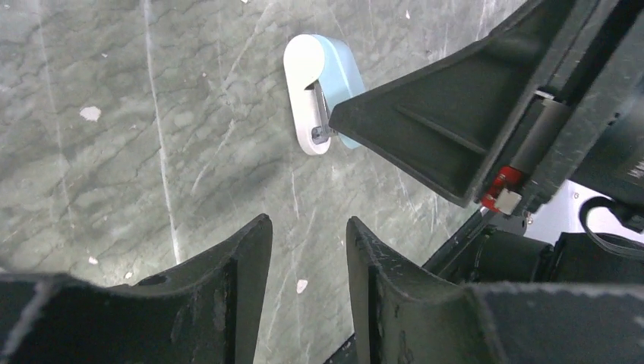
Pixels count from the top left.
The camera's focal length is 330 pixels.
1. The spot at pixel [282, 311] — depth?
0.223 metres
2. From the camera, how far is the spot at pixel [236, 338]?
0.083 metres
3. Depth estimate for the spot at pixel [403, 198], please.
0.280 metres
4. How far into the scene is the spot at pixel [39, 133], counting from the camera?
0.136 metres
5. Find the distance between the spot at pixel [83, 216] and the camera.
0.149 metres
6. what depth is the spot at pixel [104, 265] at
0.157 metres
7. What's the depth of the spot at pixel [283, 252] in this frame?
0.216 metres
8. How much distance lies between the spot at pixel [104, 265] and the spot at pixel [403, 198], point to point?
0.216 metres
